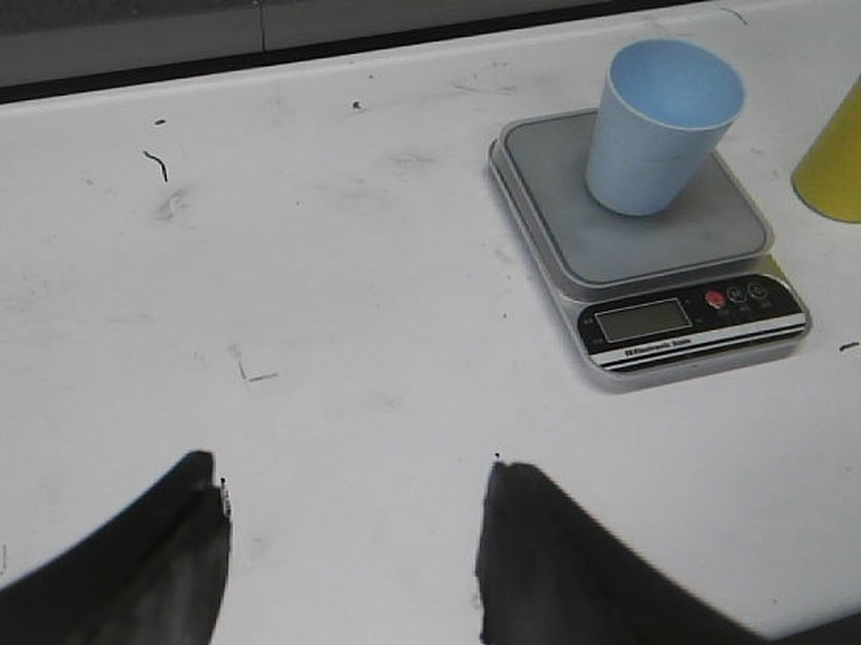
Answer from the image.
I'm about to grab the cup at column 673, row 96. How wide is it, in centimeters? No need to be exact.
7
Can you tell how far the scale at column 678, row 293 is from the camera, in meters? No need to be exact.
0.46
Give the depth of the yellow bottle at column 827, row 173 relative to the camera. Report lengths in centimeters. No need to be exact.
52
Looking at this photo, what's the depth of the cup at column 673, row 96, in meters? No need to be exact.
0.45
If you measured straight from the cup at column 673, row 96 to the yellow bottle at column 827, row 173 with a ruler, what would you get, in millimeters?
154
